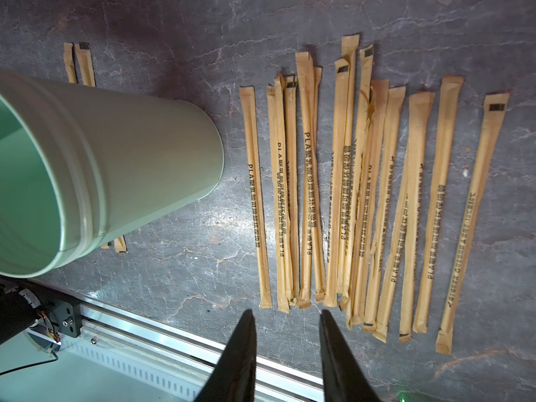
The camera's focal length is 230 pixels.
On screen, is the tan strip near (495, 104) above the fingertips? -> yes
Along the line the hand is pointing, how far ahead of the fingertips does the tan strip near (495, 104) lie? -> 0.134 m
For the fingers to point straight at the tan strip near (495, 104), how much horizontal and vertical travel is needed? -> right 0.166 m and up 0.069 m
